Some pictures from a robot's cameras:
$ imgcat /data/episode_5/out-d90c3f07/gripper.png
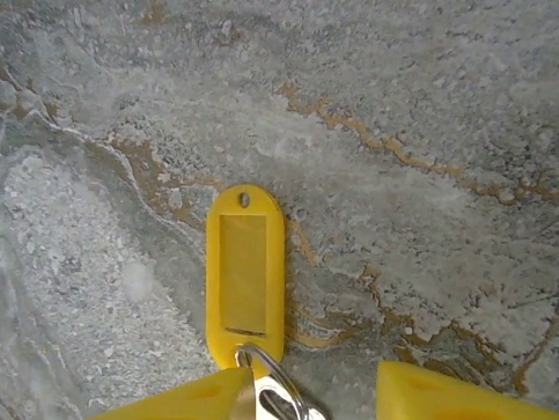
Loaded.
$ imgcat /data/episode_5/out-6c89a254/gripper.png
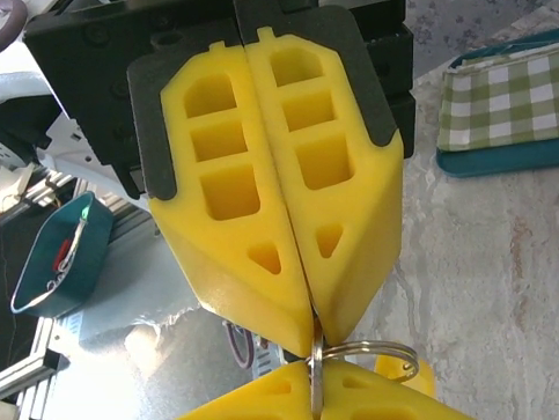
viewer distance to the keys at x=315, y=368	77 millimetres
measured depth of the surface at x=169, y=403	587 millimetres
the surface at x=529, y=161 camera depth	482 millimetres
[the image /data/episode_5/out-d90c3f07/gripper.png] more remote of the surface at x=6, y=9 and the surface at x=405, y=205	the surface at x=6, y=9
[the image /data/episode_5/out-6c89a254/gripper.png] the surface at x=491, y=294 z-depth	433 millimetres
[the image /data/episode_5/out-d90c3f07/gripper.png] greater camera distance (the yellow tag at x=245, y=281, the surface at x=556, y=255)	the yellow tag at x=245, y=281
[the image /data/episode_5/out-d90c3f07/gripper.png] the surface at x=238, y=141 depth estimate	114 millimetres
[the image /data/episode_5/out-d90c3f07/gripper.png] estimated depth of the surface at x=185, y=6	119 millimetres
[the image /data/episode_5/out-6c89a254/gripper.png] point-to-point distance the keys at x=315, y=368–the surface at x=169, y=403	575 millimetres
